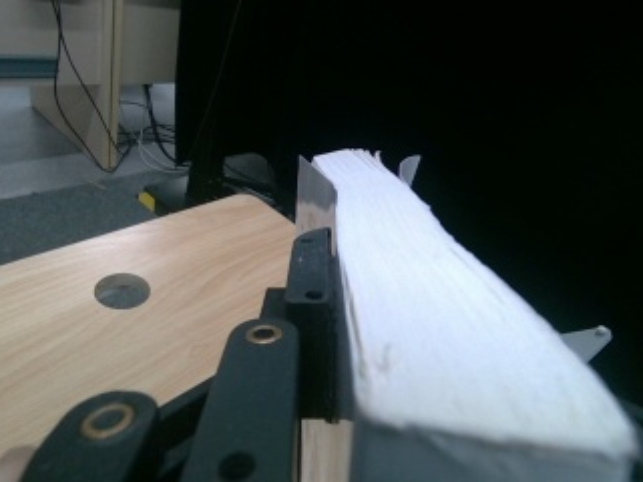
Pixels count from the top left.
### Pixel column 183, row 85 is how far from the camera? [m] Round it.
1.4 m

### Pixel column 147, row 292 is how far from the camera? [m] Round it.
0.4 m

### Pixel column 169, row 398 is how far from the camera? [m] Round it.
0.3 m

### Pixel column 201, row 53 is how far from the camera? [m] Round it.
1.3 m

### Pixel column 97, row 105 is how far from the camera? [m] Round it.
1.5 m

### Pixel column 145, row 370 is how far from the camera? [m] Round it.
0.4 m

